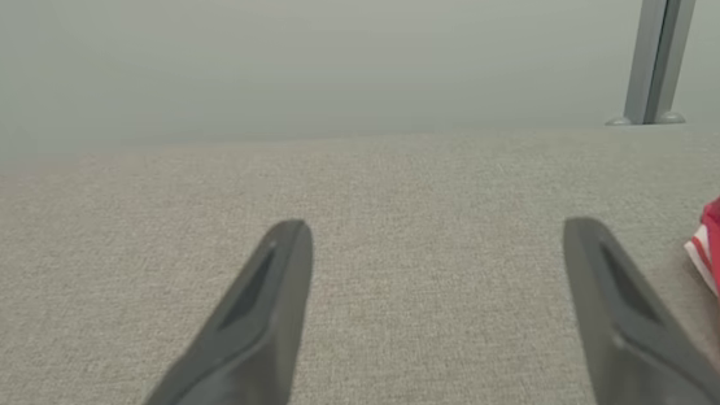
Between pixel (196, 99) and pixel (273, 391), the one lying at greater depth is pixel (196, 99).
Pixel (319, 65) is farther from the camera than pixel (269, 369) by 67.9 centimetres.
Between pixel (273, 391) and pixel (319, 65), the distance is 70.3 centimetres.
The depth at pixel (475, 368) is 26.7 centimetres.
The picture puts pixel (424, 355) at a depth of 27.7 centimetres.
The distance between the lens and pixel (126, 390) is 28.1 centimetres.
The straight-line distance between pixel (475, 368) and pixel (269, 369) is 20.1 centimetres.
